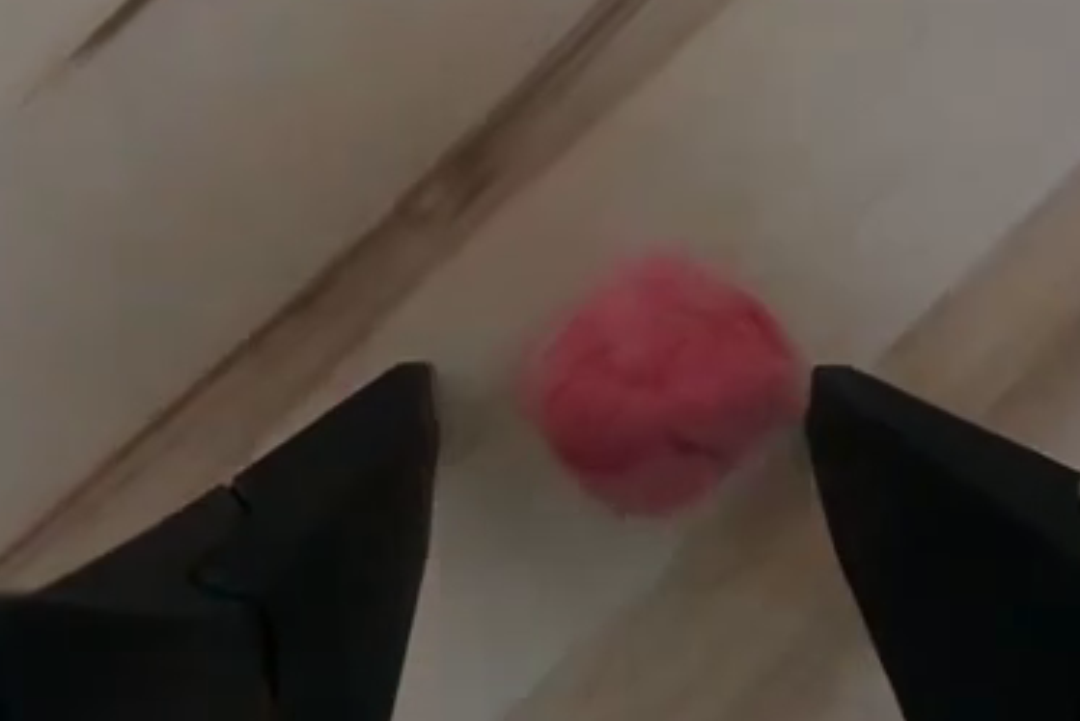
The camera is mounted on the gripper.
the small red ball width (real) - 1.1 inches
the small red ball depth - 4.2 inches
